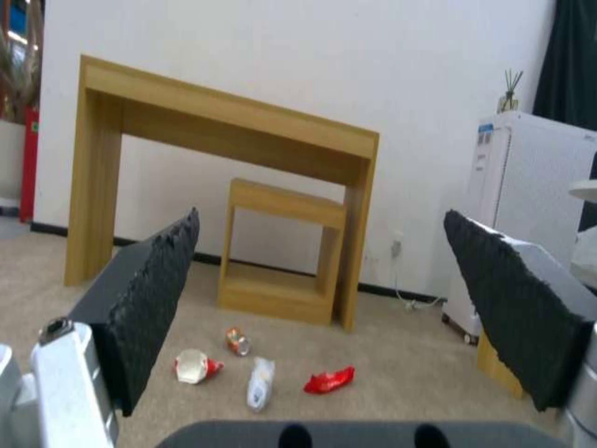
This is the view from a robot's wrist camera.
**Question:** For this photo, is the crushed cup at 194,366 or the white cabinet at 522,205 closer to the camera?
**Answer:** the crushed cup

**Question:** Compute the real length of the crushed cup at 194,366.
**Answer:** 0.4 ft

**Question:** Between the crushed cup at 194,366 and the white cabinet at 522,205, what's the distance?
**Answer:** 5.7 ft

